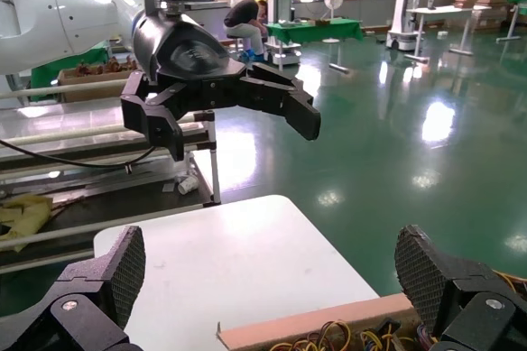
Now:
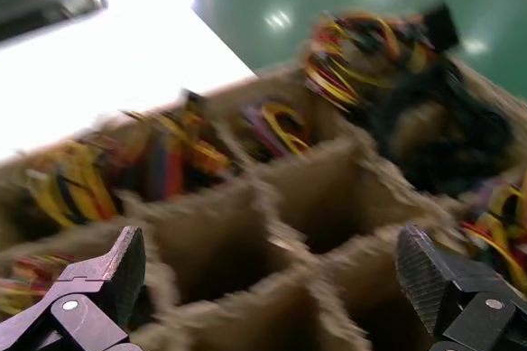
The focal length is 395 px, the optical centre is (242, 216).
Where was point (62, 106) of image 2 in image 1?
[201, 277]
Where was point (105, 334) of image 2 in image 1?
on the gripper
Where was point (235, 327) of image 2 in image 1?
out of view
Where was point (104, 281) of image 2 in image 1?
on the gripper
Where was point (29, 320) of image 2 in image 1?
on the gripper
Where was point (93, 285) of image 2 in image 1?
on the gripper
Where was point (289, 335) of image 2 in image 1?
out of view
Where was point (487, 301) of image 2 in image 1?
on the gripper
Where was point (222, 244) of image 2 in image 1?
out of view
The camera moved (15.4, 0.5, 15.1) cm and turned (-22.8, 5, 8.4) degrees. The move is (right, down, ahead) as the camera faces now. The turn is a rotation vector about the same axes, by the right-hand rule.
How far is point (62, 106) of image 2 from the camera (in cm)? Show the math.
In image 1: (201, 277)
Lens distortion: small
Corrected for the turn = (201, 277) rotated by (22.8, -5, -8.4) degrees = (162, 126)
Disparity in x = 162 - 62 = 100 px
Pixels from centre = 162 - 242 = -80 px
Depth = (focal length * move right - pixels from centre * move ahead) / disparity = (395 * 15.4 - (-80) * 15.1) / 100 = (6083 - (-1208)) / 100 = 7291 / 100 = 72.9 cm
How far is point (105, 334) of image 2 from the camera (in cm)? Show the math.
In image 1: it moves with the camera, so can't triangulate
Depth by eye: about 8.9 cm
